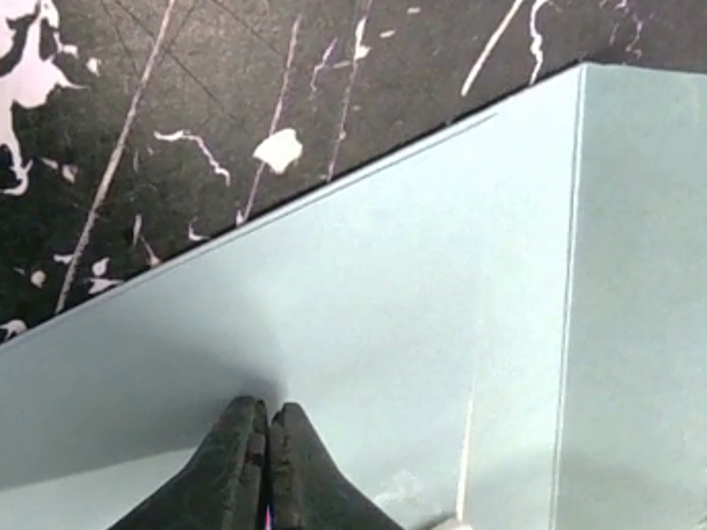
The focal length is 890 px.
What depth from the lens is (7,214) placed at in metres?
0.103

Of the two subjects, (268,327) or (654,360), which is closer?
(268,327)

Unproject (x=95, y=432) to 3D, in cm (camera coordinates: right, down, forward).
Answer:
(-3.9, 2.6, 13.2)

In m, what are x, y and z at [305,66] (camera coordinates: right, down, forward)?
(-0.006, -0.025, 0.112)

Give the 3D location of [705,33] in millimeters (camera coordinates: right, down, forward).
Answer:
(55, -36, 147)

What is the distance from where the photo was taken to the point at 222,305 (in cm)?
12.9

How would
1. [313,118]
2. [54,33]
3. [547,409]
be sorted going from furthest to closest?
[547,409]
[313,118]
[54,33]

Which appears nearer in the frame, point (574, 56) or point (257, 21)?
point (257, 21)

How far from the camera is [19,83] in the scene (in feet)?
0.309

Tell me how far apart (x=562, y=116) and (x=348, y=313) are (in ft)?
0.147

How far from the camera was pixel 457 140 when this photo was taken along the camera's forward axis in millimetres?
132

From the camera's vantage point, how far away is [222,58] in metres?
0.105

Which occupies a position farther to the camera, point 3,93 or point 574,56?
point 574,56

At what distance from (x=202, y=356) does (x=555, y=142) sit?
0.064 m

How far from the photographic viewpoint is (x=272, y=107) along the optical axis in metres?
0.113

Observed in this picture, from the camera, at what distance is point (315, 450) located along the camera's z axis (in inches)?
4.54

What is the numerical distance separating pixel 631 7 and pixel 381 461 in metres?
0.093

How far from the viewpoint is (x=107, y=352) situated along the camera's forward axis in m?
0.124

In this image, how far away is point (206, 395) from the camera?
139 millimetres

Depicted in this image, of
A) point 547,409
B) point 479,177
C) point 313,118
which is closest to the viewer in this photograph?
point 313,118

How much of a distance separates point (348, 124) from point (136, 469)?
0.066 metres

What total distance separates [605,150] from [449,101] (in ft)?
0.116

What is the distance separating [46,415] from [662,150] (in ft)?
0.361
